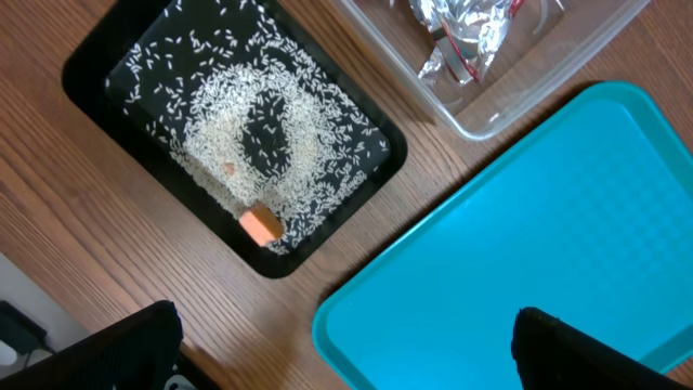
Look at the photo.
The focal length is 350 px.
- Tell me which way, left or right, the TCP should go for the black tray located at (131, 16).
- left
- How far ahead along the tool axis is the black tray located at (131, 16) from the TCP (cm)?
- 27.3 cm
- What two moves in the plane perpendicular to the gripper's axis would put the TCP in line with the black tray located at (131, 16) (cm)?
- left 19.1 cm and up 7.9 cm
